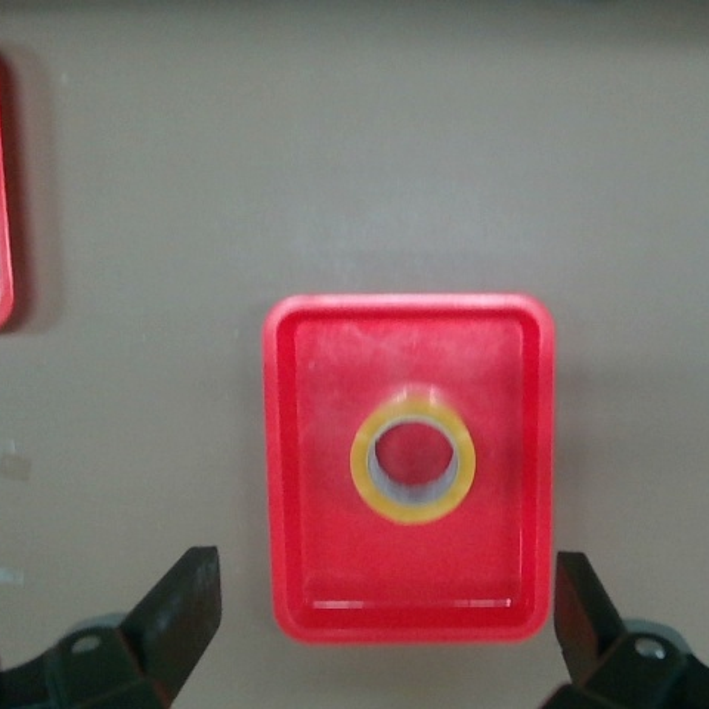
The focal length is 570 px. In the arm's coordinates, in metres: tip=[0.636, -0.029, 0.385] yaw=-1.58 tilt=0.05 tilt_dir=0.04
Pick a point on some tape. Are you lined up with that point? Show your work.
Tape: at (372, 474)
Spot straight below the gripper: (416, 392)
Offset right in the picture ≈ -0.040 m
Offset up in the picture ≈ -0.068 m
Picture right, in the arm's axes = (cos(yaw), sin(yaw)) = (cos(-1.58), sin(-1.58)) = (-0.009, -1.000)
Picture up, in the arm's axes = (-sin(yaw), cos(yaw)) = (1.000, -0.009)
Move = offset right · picture right + offset up · picture up = -0.040 · (-0.009, -1.000) + (-0.068) · (1.000, -0.009) = (-0.068, 0.041) m
Target = tip + move = (0.636, -0.029) + (-0.068, 0.041) = (0.568, 0.012) m
Length of the move = √((-0.068)² + 0.041²) = 0.079 m
Lined up (within 0.02 m)? 0.079 ≥ 0.02, so no
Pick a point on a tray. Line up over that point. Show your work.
Tray: at (324, 384)
Spot straight below the gripper: (416, 392)
Offset right in the picture ≈ -0.088 m
Offset up in the picture ≈ 0.009 m
Picture right, in the arm's axes = (cos(yaw), sin(yaw)) = (cos(-1.58), sin(-1.58)) = (-0.009, -1.000)
Picture up, in the arm's axes = (-sin(yaw), cos(yaw)) = (1.000, -0.009)
Move = offset right · picture right + offset up · picture up = -0.088 · (-0.009, -1.000) + 0.009 · (1.000, -0.009) = (0.010, 0.088) m
Target = tip + move = (0.636, -0.029) + (0.010, 0.088) = (0.646, 0.059) m
Length of the move = √(0.010² + 0.088²) = 0.089 m
Lined up already (within 0.02 m)? 0.089 ≥ 0.02, so no
